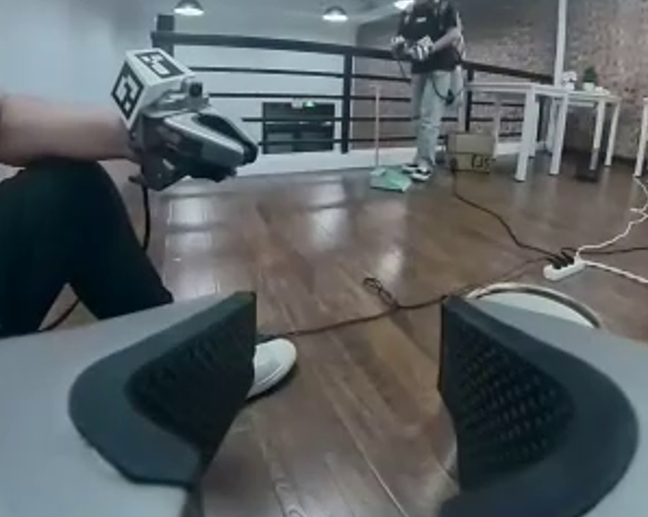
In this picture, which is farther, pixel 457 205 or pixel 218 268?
pixel 457 205

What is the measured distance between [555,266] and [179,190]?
6.165 ft

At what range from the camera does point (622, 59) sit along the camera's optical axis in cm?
212.0

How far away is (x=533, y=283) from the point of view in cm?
101.1

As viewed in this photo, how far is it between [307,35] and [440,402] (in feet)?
19.676

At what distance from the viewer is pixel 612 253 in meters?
1.125

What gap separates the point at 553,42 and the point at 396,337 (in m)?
4.039

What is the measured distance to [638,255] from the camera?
1.080 meters

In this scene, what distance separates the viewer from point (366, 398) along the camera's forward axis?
695 mm

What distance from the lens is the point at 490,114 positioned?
2829 mm

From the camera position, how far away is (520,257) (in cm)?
117.6

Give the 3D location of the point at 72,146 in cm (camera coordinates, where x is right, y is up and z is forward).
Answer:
(-35.8, 13.0, 39.0)

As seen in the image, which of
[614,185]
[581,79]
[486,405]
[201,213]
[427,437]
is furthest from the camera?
[581,79]

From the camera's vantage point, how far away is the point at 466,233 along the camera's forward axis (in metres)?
1.384

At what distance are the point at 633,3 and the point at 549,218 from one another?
9.534 ft

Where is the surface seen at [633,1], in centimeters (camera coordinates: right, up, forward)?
(312.9, 226.8, 173.4)

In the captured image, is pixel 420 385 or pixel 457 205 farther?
pixel 457 205

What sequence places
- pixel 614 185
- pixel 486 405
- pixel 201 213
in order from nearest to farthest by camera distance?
pixel 486 405 → pixel 201 213 → pixel 614 185

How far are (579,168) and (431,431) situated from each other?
9.389 feet

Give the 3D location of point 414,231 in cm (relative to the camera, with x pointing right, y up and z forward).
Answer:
(38.8, 10.6, 140.4)

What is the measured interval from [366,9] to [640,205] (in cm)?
557.4

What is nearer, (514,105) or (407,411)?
(407,411)

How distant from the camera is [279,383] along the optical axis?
0.732 meters
